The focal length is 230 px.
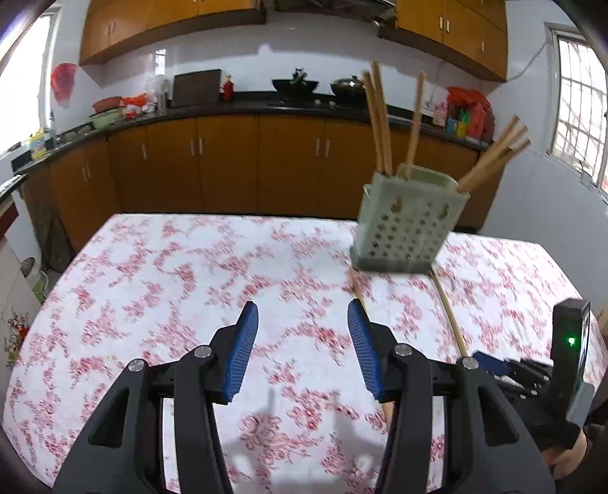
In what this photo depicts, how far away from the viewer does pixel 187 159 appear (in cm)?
125.7

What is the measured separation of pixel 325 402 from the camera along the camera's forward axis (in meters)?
0.17

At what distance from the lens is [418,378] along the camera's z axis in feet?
0.20

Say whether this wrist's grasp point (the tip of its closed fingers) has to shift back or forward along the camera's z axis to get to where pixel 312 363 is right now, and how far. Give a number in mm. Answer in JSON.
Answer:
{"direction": "forward", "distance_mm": 76}

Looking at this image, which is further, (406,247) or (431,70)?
(431,70)

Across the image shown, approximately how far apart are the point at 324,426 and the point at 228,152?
1397 mm

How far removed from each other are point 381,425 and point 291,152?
53.07 inches

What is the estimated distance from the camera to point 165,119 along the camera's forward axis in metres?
1.09

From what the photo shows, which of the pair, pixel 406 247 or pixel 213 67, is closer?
pixel 406 247

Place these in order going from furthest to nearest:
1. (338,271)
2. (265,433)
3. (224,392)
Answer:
1. (338,271)
2. (265,433)
3. (224,392)

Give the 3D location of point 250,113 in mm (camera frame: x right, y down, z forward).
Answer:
(-294, -745, 1138)

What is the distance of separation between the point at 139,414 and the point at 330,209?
5.076ft

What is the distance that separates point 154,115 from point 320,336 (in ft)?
5.53

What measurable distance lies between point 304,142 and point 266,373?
1.29 meters

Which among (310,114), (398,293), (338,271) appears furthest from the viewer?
(310,114)

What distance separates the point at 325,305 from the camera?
267 mm

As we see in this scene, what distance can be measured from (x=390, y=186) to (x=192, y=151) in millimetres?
1360

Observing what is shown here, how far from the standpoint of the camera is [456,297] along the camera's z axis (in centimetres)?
28.9

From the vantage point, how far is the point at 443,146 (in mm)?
1258

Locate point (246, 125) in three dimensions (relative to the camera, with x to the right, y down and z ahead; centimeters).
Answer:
(-32.5, -69.1, 117.6)

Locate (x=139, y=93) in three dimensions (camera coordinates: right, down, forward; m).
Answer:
(-1.439, -1.351, 1.340)

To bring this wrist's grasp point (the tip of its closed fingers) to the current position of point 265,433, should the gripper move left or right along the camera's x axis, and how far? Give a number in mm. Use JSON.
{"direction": "left", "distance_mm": 31}

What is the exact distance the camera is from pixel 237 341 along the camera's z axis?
86 mm

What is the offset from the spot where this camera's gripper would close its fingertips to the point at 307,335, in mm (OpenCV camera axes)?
(4, 58, 102)

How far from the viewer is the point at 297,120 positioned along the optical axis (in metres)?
1.18

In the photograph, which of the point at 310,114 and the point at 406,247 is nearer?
the point at 406,247

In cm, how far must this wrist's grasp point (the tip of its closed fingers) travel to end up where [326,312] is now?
13.8
